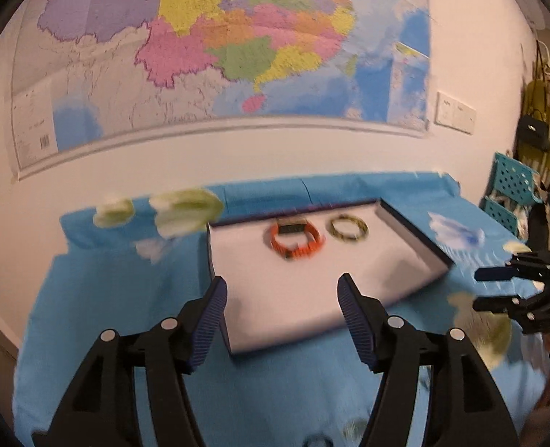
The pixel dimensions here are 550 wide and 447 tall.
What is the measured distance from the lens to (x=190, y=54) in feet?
0.791

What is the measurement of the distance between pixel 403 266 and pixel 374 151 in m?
0.261

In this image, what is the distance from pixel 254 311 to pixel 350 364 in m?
0.110

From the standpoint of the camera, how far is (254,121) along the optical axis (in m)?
0.329

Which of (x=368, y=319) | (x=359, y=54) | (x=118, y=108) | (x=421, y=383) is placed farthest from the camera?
(x=359, y=54)

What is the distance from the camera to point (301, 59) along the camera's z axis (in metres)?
0.287

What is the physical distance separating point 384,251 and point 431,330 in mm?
139

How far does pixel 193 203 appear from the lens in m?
0.347

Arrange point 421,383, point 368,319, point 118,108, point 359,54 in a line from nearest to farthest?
point 368,319 < point 421,383 < point 118,108 < point 359,54

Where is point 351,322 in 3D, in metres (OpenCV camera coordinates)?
(0.034, 0.044, 0.089)

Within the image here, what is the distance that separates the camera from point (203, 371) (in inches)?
6.23

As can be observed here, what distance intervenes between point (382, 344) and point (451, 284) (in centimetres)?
27.2

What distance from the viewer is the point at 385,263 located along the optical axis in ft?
0.907

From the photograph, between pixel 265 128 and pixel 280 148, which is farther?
pixel 280 148

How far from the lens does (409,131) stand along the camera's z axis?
417mm

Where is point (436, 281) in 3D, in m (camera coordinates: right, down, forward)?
(0.206, 0.075, 0.227)

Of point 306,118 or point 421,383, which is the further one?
point 306,118

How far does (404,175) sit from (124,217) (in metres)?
0.589

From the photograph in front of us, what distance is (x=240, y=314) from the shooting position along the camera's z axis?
0.212 meters

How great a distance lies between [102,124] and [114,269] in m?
0.224

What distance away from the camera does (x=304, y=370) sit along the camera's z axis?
0.542 feet

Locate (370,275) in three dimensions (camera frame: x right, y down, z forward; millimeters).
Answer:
(120, 65, 259)

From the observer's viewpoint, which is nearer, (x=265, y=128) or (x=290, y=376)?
(x=290, y=376)
